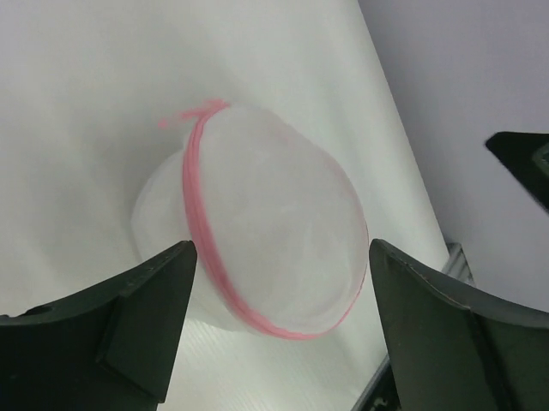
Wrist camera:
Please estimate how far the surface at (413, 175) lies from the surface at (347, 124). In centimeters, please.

~18.1 centimeters

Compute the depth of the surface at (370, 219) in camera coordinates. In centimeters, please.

Depth: 48.2 centimeters.

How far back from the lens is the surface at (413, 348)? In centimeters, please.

Maybe 9.9 centimeters.

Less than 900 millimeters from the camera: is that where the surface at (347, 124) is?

yep

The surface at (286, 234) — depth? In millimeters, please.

Estimated at 210 millimeters.

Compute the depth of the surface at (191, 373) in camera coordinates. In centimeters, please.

Around 29.0 centimeters.

